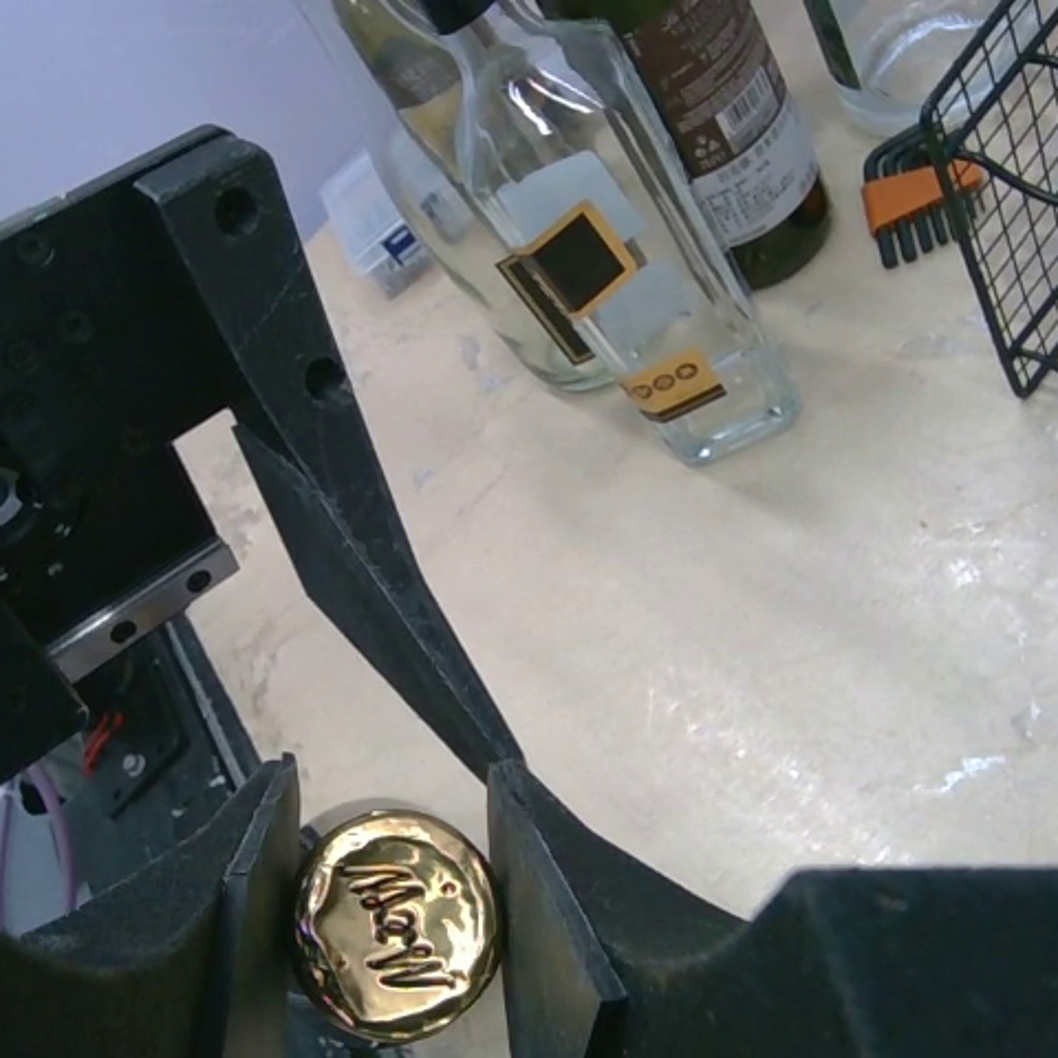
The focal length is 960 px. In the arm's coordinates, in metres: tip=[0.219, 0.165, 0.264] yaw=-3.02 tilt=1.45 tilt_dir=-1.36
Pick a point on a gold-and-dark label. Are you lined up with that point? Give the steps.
Gold-and-dark label: pixel (677, 386)
Going straight down, the gripper lands at: (860, 1055)
Offset right in the picture ~ 0.017 m (as if seen from straight overhead; perspective puts the point's pixel left of the landing spot)
Offset up in the picture ~ 0.252 m
Picture right, in the arm's axes = (cos(yaw), sin(yaw)) = (cos(-3.02), sin(-3.02)) = (-0.993, -0.121)
Picture up, in the arm's axes = (-sin(yaw), cos(yaw)) = (0.121, -0.993)
Move = offset right * picture right + offset up * picture up = 0.017 * (-0.993, -0.121) + 0.252 * (0.121, -0.993) = (0.014, -0.252) m
New position = tip + move = (0.219, 0.165) + (0.014, -0.252) = (0.233, -0.087) m
Distance to move = sqrt(0.014**2 + (-0.252)**2) = 0.252 m
Lined up (within 0.02 m)? 0.252 >= 0.02, so no
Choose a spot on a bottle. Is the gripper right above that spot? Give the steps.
Bottle: pixel (585, 203)
Going straight down, the gripper lands at: (860, 1055)
Offset right in the picture ~ 0.026 m (as if seen from straight overhead; perspective puts the point's pixel left of the landing spot)
Offset up in the picture ~ 0.245 m
Picture right, in the arm's axes = (cos(yaw), sin(yaw)) = (cos(-3.02), sin(-3.02)) = (-0.993, -0.121)
Picture up, in the arm's axes = (-sin(yaw), cos(yaw)) = (0.121, -0.993)
Move = offset right * picture right + offset up * picture up = 0.026 * (-0.993, -0.121) + 0.245 * (0.121, -0.993) = (0.004, -0.246) m
New position = tip + move = (0.219, 0.165) + (0.004, -0.246) = (0.223, -0.081) m
Distance to move = sqrt(0.004**2 + (-0.246)**2) = 0.246 m
Lined up (within 0.02 m)? 0.246 >= 0.02, so no
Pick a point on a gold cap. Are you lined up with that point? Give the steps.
Gold cap: pixel (397, 904)
Going straight down, the gripper lands at: (860, 1055)
Offset right in the picture ~ 0.008 m (as if seen from straight overhead; perspective puts the point's pixel left of the landing spot)
Offset up in the picture ~ -0.024 m (as if seen from straight overhead; perspective puts the point's pixel above the landing spot)
Picture right, in the arm's axes = (cos(yaw), sin(yaw)) = (cos(-3.02), sin(-3.02)) = (-0.993, -0.121)
Picture up, in the arm's axes = (-sin(yaw), cos(yaw)) = (0.121, -0.993)
Move = offset right * picture right + offset up * picture up = 0.008 * (-0.993, -0.121) + (-0.024) * (0.121, -0.993) = (-0.011, 0.023) m
New position = tip + move = (0.219, 0.165) + (-0.011, 0.023) = (0.208, 0.188) m
Distance to move = sqrt((-0.011)**2 + 0.023**2) = 0.025 m
Lined up (within 0.02 m)? 0.025 >= 0.02, so no
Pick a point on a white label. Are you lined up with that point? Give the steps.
White label: pixel (754, 188)
Going straight down, the gripper lands at: (860, 1055)
Offset right in the picture ~ 0.078 m (as if seen from straight overhead; perspective puts the point's pixel left of the landing spot)
Offset up in the picture ~ 0.338 m
Picture right, in the arm's axes = (cos(yaw), sin(yaw)) = (cos(-3.02), sin(-3.02)) = (-0.993, -0.121)
Picture up, in the arm's axes = (-sin(yaw), cos(yaw)) = (0.121, -0.993)
Move = offset right * picture right + offset up * picture up = 0.078 * (-0.993, -0.121) + 0.338 * (0.121, -0.993) = (-0.037, -0.345) m
New position = tip + move = (0.219, 0.165) + (-0.037, -0.345) = (0.182, -0.180) m
Distance to move = sqrt((-0.037)**2 + (-0.345)**2) = 0.347 m
Lined up (within 0.02 m)? 0.347 >= 0.02, so no
